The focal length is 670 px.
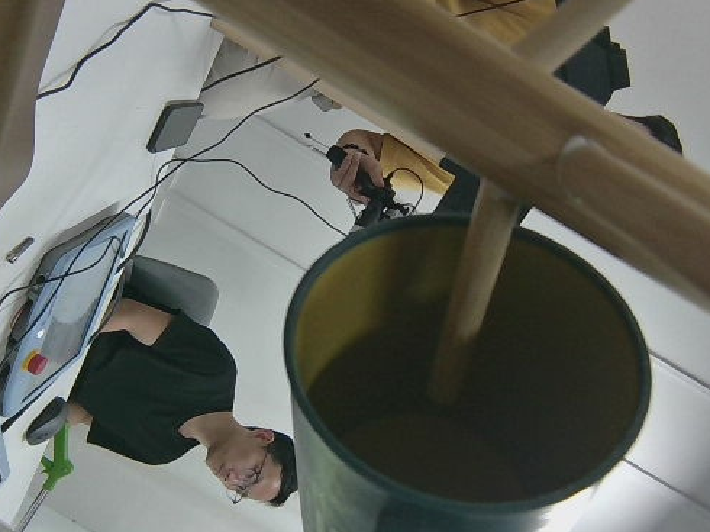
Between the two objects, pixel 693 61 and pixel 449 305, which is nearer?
pixel 449 305

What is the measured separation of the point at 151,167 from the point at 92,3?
18.66 inches

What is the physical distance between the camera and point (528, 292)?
17.0 cm

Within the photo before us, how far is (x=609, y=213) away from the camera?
0.12 meters

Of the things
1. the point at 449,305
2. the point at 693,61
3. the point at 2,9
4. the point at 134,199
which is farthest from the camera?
the point at 693,61

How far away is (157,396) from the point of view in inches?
70.46

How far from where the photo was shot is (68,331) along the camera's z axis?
103.8 cm

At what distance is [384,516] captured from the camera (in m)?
0.12

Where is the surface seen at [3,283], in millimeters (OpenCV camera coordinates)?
(-423, 21, 798)

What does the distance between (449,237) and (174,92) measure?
0.92m

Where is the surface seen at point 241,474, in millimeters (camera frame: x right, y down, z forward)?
(-301, 553, 1774)

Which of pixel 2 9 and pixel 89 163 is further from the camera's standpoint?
pixel 89 163

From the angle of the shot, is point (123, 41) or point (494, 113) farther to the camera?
point (123, 41)

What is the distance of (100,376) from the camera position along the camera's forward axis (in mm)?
1751

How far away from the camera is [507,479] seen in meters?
0.19

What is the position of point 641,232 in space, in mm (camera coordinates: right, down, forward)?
(51, -6, 121)

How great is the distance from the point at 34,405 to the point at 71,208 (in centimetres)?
50.4

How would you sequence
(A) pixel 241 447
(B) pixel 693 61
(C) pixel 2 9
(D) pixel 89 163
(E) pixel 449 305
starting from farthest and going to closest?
(B) pixel 693 61 → (A) pixel 241 447 → (D) pixel 89 163 → (E) pixel 449 305 → (C) pixel 2 9

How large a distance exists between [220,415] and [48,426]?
2.043 ft

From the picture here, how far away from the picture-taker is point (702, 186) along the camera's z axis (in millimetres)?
122

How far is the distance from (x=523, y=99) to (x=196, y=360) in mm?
1745

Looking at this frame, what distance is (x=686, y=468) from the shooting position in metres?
2.66

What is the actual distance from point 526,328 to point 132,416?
1.79 meters
